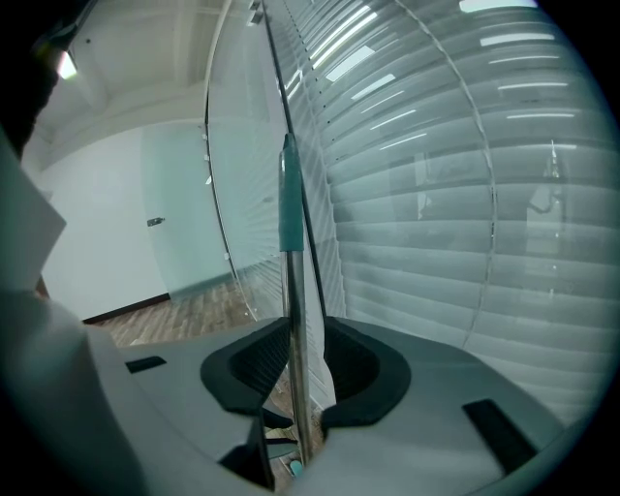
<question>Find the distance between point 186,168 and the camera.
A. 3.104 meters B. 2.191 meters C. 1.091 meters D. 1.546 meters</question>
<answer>D.</answer>
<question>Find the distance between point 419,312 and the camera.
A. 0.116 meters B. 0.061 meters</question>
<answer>A.</answer>
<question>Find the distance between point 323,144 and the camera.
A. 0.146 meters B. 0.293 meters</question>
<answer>A.</answer>
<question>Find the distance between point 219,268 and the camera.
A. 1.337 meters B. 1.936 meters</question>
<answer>B.</answer>
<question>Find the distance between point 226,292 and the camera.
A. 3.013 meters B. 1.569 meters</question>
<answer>B.</answer>
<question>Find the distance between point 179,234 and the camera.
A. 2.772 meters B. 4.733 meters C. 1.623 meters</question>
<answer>C.</answer>
